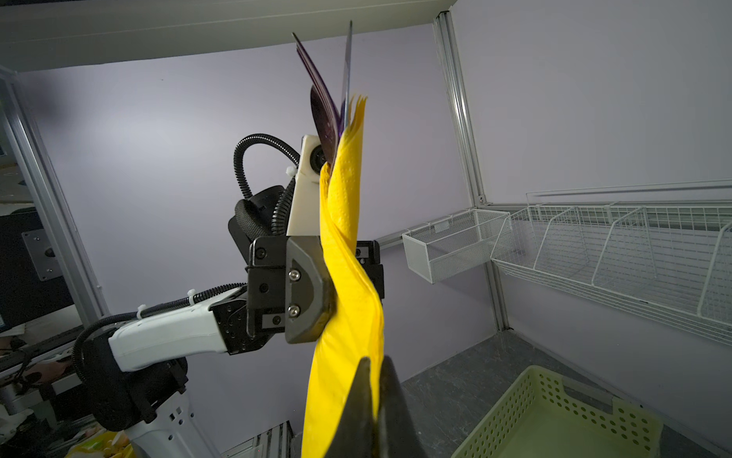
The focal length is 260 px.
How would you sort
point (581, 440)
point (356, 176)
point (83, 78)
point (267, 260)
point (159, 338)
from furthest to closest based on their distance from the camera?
point (83, 78), point (581, 440), point (159, 338), point (267, 260), point (356, 176)

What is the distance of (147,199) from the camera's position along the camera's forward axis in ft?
2.07

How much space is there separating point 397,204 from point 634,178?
507 mm

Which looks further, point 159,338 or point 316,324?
point 159,338

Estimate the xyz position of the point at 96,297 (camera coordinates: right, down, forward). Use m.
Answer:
(-0.602, 0.143, 0.613)

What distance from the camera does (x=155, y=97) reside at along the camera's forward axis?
619 mm

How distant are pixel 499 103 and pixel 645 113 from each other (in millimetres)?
321

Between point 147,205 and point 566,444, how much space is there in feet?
3.28

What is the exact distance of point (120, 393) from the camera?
0.35m

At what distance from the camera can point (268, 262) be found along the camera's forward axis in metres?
0.19

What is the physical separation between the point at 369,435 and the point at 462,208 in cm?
84.9

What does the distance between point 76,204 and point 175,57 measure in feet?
1.24

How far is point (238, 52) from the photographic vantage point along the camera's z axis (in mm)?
651

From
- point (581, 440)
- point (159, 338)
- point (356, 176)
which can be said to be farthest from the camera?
point (581, 440)

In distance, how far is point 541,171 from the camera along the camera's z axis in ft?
2.03

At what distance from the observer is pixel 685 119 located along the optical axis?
37.2 cm

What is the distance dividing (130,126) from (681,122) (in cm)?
104.3

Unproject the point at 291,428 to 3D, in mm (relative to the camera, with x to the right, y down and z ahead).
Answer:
(-205, 515, 752)

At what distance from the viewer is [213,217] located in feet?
2.18

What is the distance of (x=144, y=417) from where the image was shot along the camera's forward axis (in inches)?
14.07

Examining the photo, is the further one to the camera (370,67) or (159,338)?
(370,67)

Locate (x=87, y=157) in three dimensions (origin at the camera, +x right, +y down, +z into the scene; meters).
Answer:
(-0.616, -0.148, 0.597)

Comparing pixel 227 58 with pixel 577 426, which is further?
pixel 227 58
